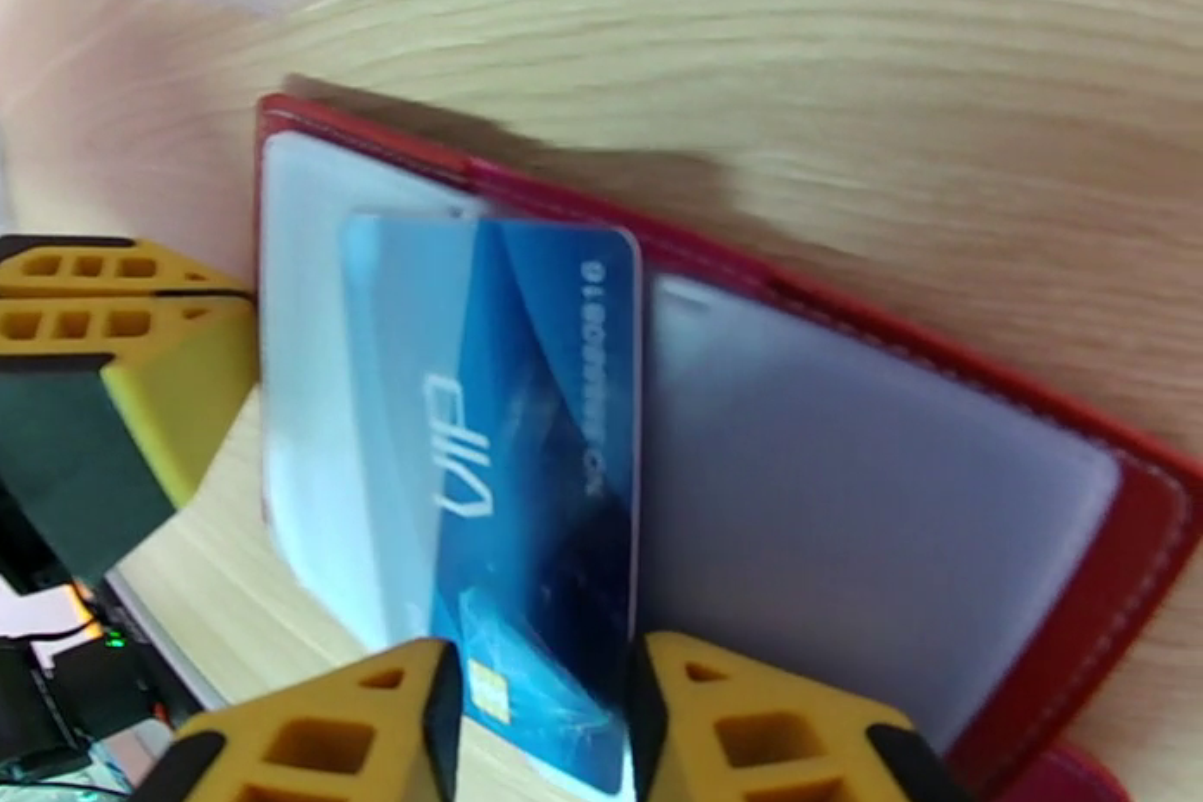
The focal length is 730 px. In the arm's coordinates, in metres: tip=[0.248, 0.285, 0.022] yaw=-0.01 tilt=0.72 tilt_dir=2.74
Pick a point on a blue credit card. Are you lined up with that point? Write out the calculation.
Blue credit card: at (512, 451)
Spot straight below the gripper: (566, 654)
Gap right in the picture ≈ -0.009 m
Gap up in the picture ≈ 0.029 m
Picture right, in the arm's axes = (cos(yaw), sin(yaw)) = (cos(-0.01), sin(-0.01)) = (1.000, -0.010)
Picture up, in the arm's axes = (-sin(yaw), cos(yaw)) = (0.010, 1.000)
Move = gap right × picture right + gap up × picture up = -0.009 × (1.000, -0.010) + 0.029 × (0.010, 1.000) = (-0.009, 0.029) m
Goal = tip + move = (0.248, 0.285) + (-0.009, 0.029) = (0.239, 0.314) m
Distance to move = √((-0.009)² + 0.029²) = 0.030 m
Lined up (within 0.02 m)? 0.030 ≥ 0.02, so no
